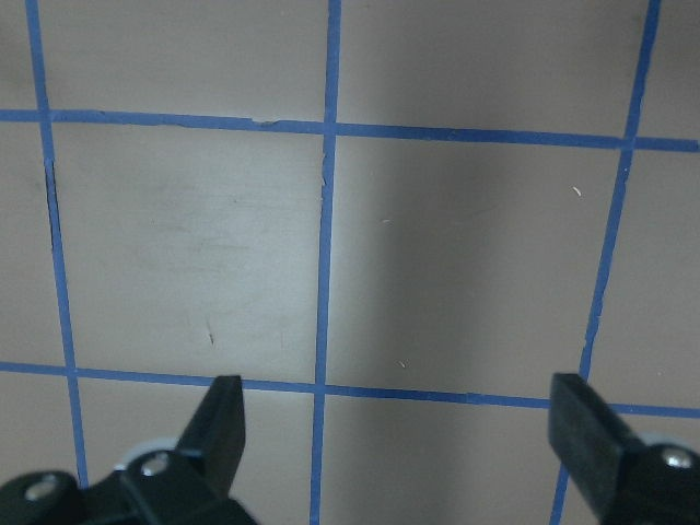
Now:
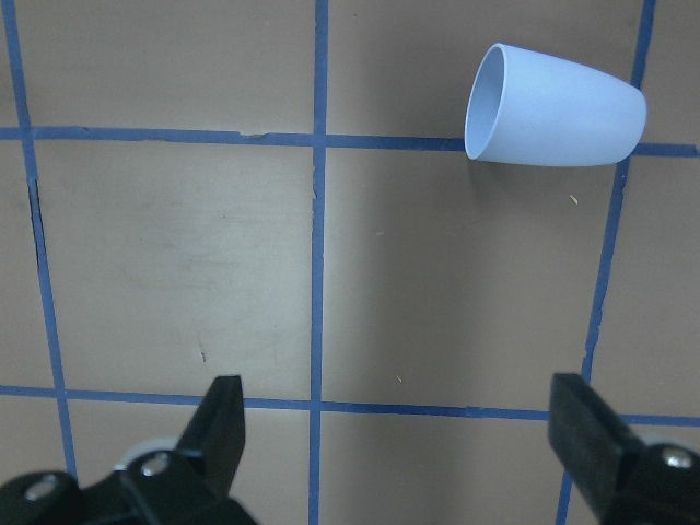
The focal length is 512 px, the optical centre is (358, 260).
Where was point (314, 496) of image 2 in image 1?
[316, 478]
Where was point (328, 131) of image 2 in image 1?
[338, 120]
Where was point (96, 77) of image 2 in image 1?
[114, 62]
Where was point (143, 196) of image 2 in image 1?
[157, 179]
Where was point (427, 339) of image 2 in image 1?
[430, 326]
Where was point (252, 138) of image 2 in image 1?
[264, 125]
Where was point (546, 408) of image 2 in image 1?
[546, 397]
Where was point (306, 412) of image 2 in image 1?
[310, 395]
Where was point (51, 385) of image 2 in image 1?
[62, 363]
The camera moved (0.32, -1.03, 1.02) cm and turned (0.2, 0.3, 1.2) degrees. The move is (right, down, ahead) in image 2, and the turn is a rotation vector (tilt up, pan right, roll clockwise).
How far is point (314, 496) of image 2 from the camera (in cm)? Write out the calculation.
Same point in image 1: (316, 478)
Lens distortion: small
With the camera's turn undone = (316, 478) rotated by (-0.2, -0.3, -1.2) degrees = (318, 481)
Shift in y = 481 - 496 = -15 px
Pixels from centre = 481 - 260 = 221 px
Depth = (focal length · move down - pixels from centre · move ahead) / shift = (512 · (-1.03) - 221 · 1.02) / (-15) = (-527.36 - 225.42) / (-15) = -752.78 / (-15) = 50.2 cm
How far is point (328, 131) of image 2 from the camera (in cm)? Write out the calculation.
Same point in image 1: (338, 120)
Lens distortion: small
With the camera's turn undone = (338, 120) rotated by (-0.2, -0.3, -1.2) degrees = (332, 122)
Shift in y = 122 - 131 = -9 px, too small to triangulate
Depth ≈ 40.3 cm
